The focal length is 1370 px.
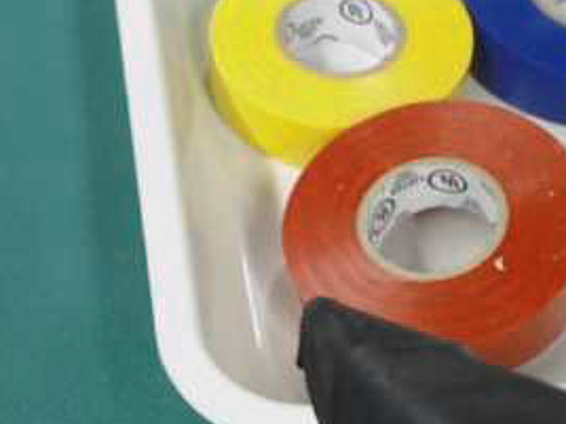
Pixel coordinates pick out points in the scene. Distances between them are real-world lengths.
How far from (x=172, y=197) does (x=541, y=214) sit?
0.089 meters

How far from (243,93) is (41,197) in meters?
0.062

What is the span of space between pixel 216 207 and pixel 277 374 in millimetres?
55

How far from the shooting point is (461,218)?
372 mm

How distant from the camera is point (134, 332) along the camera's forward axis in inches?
13.69

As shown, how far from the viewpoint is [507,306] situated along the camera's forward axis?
32.3cm

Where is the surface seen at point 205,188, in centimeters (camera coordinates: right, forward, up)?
(-2.1, 37.2, 0.6)

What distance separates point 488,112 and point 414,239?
3.8 centimetres

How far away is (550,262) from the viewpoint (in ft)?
1.077

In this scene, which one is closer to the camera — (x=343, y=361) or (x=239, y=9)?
(x=343, y=361)

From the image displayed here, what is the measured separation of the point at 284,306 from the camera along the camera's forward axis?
0.354 metres

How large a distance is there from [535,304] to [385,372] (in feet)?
0.670

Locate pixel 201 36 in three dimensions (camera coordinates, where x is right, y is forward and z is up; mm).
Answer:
(-24, 413, 52)

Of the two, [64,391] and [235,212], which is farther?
[235,212]

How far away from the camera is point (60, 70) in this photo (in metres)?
0.406

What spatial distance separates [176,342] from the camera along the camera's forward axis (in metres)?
0.296

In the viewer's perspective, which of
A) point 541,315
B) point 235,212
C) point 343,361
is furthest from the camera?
point 235,212

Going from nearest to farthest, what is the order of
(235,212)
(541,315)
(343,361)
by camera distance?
(343,361)
(541,315)
(235,212)

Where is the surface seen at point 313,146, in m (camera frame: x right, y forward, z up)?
(0.008, 0.377, 0.018)

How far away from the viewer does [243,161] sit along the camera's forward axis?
1.264ft

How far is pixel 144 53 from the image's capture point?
1.153 ft

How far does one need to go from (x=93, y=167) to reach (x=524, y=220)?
0.120 metres
